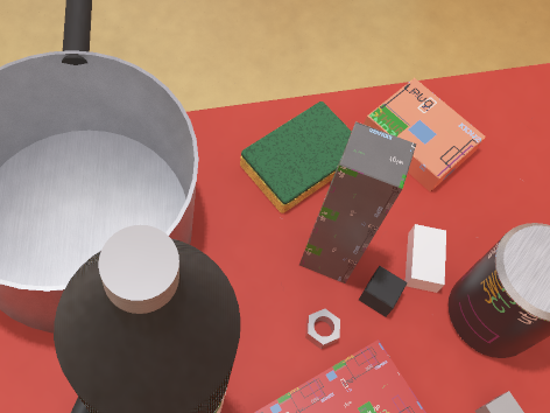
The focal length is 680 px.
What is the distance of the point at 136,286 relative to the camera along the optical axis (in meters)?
0.250

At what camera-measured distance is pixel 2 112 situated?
55.3cm

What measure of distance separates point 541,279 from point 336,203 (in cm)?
15.3

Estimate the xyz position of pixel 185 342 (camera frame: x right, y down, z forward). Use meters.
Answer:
(-0.038, 0.057, 0.289)

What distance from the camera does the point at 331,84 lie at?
5.471 ft

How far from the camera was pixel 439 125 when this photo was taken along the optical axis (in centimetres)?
64.6

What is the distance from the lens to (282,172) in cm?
60.7

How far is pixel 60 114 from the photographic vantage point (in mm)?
596

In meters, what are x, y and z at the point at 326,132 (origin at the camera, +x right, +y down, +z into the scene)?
(0.048, -0.069, 0.631)

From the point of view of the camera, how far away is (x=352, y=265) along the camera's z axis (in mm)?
558

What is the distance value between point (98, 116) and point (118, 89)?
0.052 meters

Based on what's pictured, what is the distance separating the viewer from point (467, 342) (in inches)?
22.74

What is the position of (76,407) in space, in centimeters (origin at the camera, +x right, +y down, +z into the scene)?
(-14.8, 14.9, 51.2)

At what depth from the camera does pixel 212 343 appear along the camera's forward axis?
0.304 m
